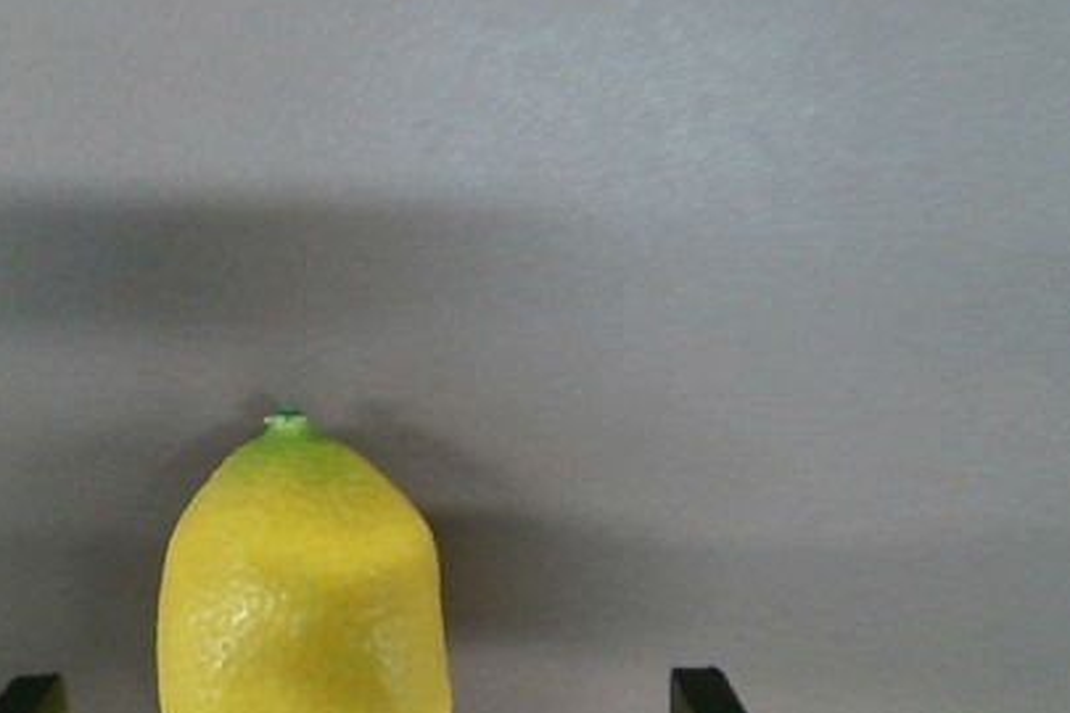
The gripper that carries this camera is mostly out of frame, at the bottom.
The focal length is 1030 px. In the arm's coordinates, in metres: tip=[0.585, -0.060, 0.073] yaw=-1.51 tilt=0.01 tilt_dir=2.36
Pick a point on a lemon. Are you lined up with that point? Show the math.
Lemon: pixel (305, 640)
Spot straight below the gripper: (382, 609)
Gap right in the picture ≈ -0.014 m
Gap up in the picture ≈ -0.003 m
Picture right, in the arm's axes = (cos(yaw), sin(yaw)) = (cos(-1.51), sin(-1.51)) = (0.061, -0.998)
Picture up, in the arm's axes = (-sin(yaw), cos(yaw)) = (0.998, 0.061)
Move = gap right × picture right + gap up × picture up = -0.014 × (0.061, -0.998) + (-0.003) × (0.998, 0.061) = (-0.004, 0.014) m
New position = tip + move = (0.585, -0.060) + (-0.004, 0.014) = (0.581, -0.046) m
Length of the move = √((-0.004)² + 0.014²) = 0.015 m
Lined up (within 0.02 m)? 0.015 < 0.02, so yes
